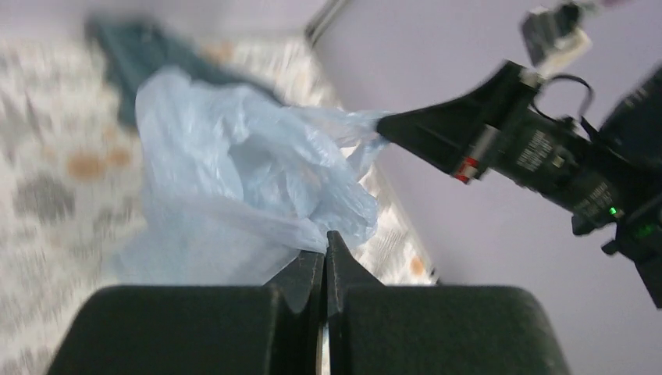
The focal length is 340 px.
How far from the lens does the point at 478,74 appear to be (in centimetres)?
61.5

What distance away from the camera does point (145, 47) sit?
1.664 feet

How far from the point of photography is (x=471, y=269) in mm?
766

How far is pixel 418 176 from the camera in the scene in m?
0.774

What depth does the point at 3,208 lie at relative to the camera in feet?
1.220

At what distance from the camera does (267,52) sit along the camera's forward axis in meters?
0.690

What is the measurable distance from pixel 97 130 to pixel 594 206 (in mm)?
566

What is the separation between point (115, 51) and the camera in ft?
1.555

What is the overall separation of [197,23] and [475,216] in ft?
2.177

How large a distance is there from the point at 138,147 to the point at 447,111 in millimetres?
425

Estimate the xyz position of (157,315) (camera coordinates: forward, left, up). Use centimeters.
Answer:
(3.2, 1.7, -1.2)

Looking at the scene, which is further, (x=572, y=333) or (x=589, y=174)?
(x=572, y=333)

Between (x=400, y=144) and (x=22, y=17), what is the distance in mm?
511

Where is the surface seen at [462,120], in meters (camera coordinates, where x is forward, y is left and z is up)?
(0.276, -0.107, 0.058)

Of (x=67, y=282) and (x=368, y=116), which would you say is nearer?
(x=368, y=116)

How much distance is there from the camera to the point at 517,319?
0.032m

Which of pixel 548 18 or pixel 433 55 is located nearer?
pixel 548 18
